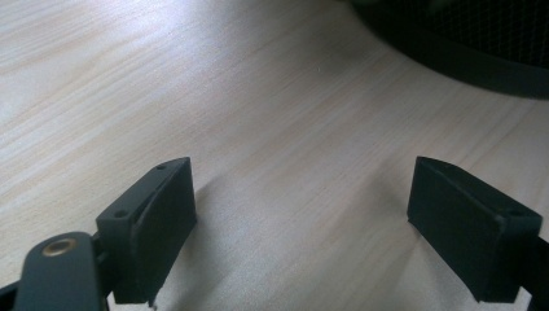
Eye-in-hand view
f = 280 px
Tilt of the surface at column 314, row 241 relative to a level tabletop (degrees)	0
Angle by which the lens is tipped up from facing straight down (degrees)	29
